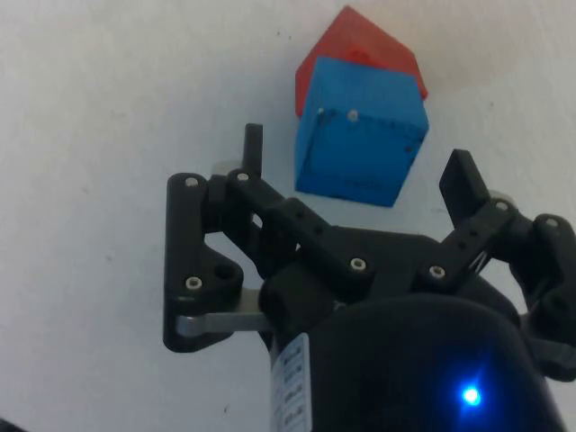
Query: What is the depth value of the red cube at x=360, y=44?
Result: 268 mm
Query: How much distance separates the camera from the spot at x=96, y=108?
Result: 344 mm
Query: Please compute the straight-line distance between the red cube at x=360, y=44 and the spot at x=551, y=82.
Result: 135 mm
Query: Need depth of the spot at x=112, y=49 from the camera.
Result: 317 mm
